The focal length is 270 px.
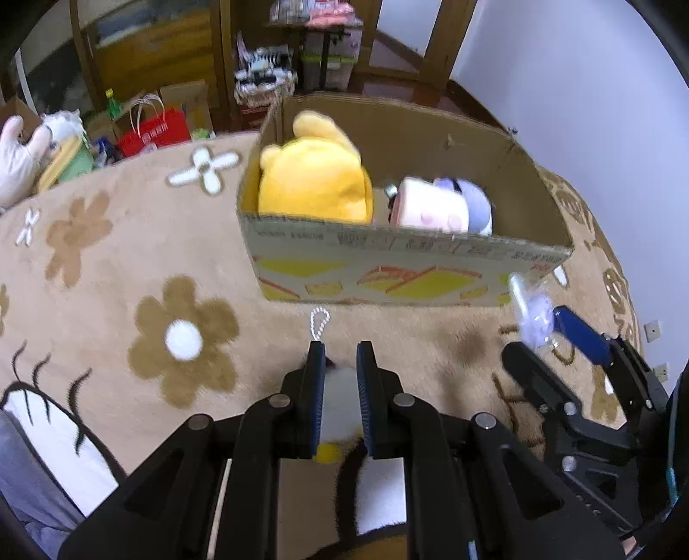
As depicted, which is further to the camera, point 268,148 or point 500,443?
point 268,148

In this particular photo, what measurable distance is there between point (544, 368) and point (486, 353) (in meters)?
0.137

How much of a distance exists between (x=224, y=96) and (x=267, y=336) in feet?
4.037

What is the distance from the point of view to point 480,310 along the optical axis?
23.8 cm

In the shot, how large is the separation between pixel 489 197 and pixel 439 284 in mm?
163

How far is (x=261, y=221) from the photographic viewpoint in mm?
122

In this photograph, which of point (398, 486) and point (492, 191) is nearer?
point (398, 486)

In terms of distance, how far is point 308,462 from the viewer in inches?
6.58

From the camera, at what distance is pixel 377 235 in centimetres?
13.4

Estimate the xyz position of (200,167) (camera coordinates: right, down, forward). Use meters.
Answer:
(-0.176, -0.142, 0.278)

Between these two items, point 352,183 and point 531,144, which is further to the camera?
point 531,144

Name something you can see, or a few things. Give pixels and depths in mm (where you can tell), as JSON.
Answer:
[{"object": "red bag", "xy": [155, 129], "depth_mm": 563}, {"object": "white fluffy pompom toy", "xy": [338, 403], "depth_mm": 190}, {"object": "yellow plush", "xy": [317, 181], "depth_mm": 150}, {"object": "bead chain", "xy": [320, 324]}, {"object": "cardboard box", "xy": [414, 267], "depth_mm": 167}, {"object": "pink-and-white plush", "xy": [431, 209], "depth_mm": 170}]

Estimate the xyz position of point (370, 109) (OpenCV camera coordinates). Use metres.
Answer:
(0.026, -0.151, 0.197)

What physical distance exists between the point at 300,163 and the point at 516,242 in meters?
0.139

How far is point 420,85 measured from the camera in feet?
4.979

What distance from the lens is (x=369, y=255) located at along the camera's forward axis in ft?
0.500

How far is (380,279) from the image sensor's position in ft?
0.601

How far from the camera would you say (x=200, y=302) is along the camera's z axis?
0.208 m
